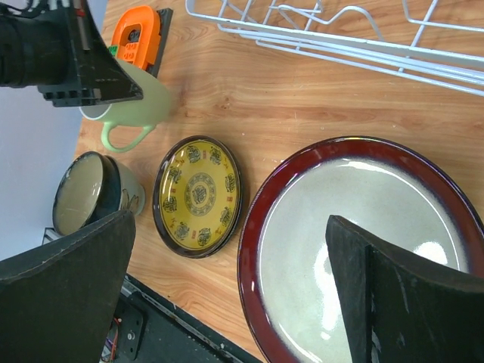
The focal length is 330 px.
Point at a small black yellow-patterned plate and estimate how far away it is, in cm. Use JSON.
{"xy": [197, 206], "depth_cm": 41.4}
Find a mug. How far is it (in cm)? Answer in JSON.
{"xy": [144, 113], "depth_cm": 42.0}
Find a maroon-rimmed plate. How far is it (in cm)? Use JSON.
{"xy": [359, 178], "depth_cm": 25.4}
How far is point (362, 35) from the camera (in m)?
0.316
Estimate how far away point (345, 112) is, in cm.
31.7
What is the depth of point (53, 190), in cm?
70.7
